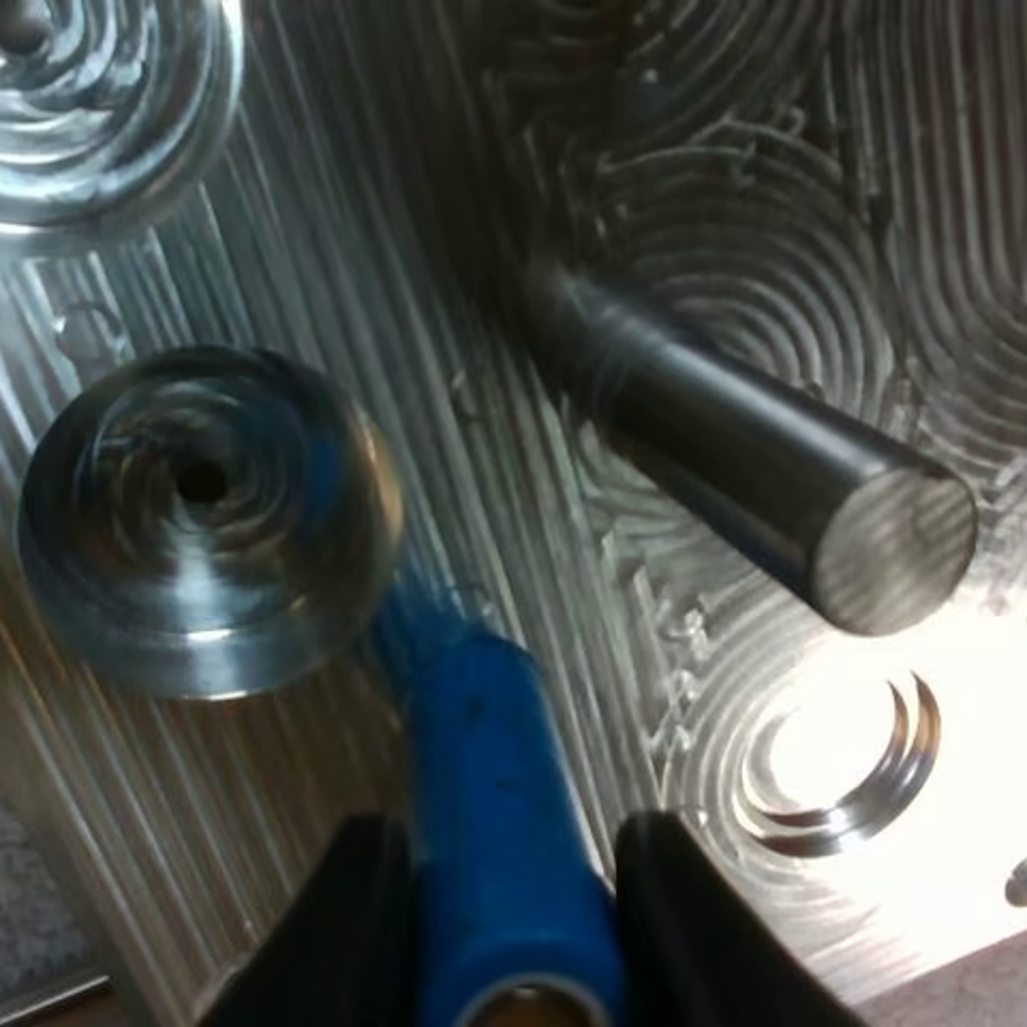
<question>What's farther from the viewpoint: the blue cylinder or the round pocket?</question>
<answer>the round pocket</answer>
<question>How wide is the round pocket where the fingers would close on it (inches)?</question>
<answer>about 1.6 inches</answer>
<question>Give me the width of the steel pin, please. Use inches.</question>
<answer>about 0.6 inches</answer>
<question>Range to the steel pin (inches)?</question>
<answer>about 4.9 inches</answer>
